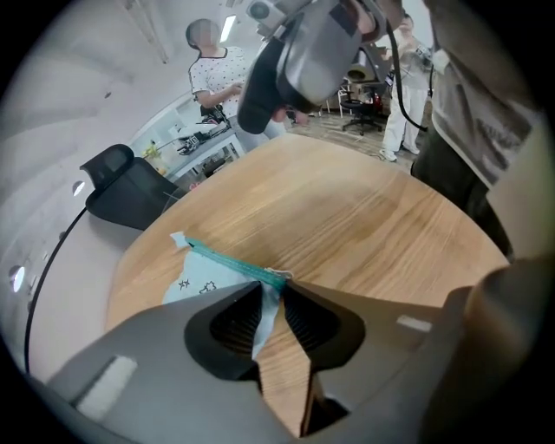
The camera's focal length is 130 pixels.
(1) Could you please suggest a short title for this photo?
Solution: Robot gripper at a wooden table
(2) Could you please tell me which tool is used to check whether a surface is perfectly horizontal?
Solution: A spirit level
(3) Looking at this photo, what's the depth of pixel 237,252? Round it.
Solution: approx. 0.16 m
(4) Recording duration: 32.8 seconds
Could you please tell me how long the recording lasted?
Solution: 32.8 seconds
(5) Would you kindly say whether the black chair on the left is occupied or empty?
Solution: The black chair on the left is empty.
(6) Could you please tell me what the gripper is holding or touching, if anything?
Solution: A pale blue fabric item with teal edging
